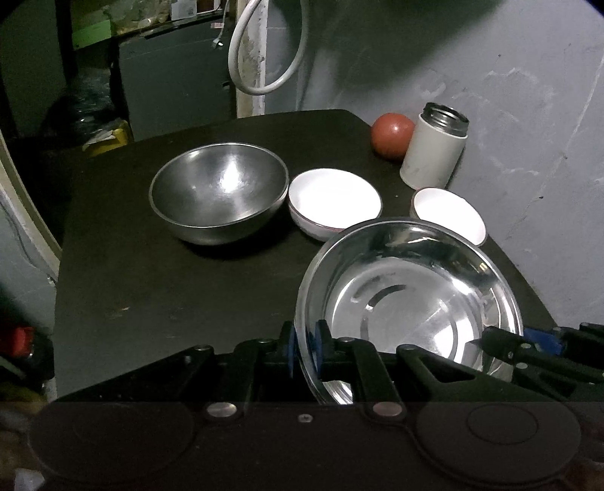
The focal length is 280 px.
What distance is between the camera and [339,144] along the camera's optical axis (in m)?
0.39

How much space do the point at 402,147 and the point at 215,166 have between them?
0.24 m

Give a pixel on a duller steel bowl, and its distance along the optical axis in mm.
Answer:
[219,193], 270 mm

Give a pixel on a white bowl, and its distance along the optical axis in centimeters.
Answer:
(334, 202), 25.8 centimeters

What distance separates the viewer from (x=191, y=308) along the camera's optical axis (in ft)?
0.69

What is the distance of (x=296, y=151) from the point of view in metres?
0.36

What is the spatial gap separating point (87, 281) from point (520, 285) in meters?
0.46

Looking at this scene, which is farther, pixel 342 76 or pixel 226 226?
pixel 342 76

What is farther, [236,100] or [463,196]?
[236,100]

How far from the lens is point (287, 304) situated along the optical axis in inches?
8.64

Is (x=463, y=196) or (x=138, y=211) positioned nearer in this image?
(x=138, y=211)

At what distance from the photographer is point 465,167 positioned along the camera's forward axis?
311mm

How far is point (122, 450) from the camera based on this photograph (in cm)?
3.7

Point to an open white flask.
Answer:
[434, 147]

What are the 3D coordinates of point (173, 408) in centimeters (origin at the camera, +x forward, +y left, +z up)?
(5.5, 3.1, -3.5)

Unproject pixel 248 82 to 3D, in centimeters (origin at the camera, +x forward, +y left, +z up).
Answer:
(60.0, 14.4, 44.3)

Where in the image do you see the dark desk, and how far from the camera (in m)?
[151, 295], 0.211 m

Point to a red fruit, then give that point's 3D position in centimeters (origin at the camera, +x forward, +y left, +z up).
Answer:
[391,134], at (33.7, -11.3, 16.5)

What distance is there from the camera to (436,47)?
0.27 m

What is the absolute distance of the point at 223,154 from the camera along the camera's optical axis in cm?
26.5

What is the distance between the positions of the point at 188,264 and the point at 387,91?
39.3 centimetres

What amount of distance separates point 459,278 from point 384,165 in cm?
22.5
